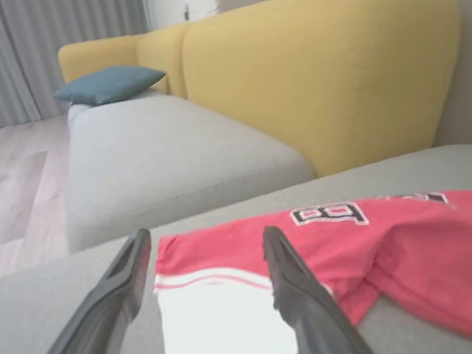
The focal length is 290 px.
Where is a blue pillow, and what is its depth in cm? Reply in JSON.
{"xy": [109, 85], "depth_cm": 146.6}
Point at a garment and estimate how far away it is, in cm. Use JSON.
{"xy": [466, 252], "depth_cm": 22.8}
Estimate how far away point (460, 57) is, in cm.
62.1
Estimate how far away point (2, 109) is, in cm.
300.8
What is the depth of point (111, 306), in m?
0.073
